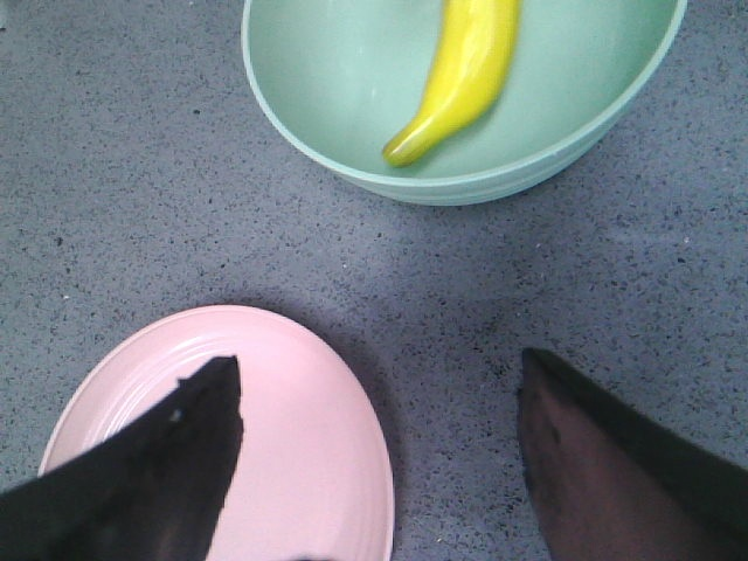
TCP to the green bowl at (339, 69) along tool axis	23.5 centimetres
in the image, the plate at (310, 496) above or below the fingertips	below
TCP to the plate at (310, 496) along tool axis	13.2 centimetres
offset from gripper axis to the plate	3.0 centimetres to the left; 14.1 centimetres down
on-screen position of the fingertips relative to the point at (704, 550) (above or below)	above
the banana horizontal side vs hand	right
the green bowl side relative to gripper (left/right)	left
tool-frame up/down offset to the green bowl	5.7 centimetres up
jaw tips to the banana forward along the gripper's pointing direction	19.9 centimetres
